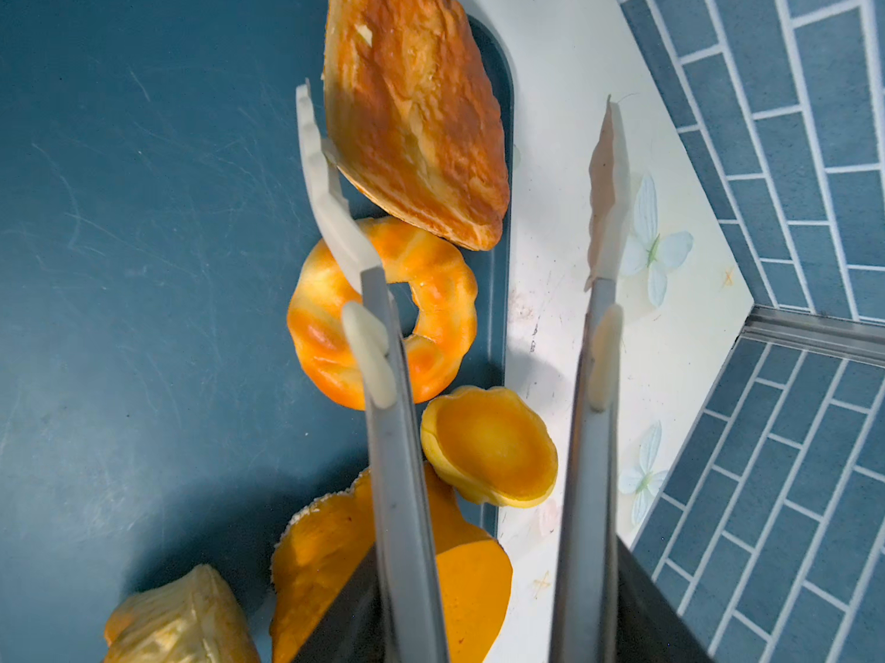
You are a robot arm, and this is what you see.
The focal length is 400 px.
Seen from the wrist camera, the brown pastry located at (412, 110) sits off the gripper axis vertically, at 8.9 centimeters up.
Laterally, the blue tray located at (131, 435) lies away from the gripper tips by 16.5 centimeters to the left.
The brown pastry located at (412, 110) lies ahead of the gripper tips, along the gripper axis, by 12.2 centimeters.
Taken left-right from the claw, the brown pastry located at (412, 110) is located 3.0 centimeters to the left.
